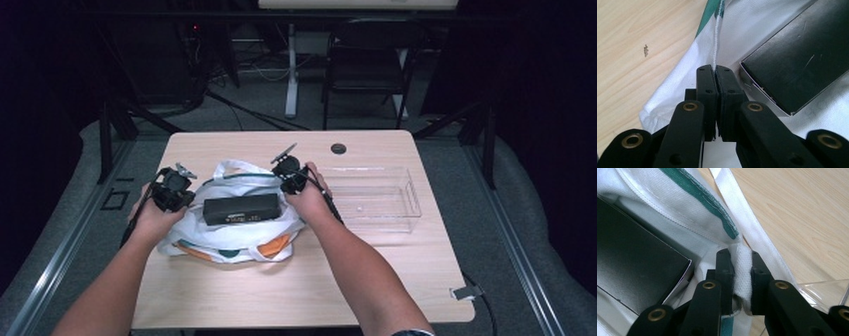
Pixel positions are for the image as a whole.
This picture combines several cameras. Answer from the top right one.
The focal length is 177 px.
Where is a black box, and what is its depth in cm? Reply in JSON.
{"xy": [814, 51], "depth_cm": 11.5}
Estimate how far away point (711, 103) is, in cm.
8.4
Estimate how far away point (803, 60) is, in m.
0.115
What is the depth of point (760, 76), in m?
0.120
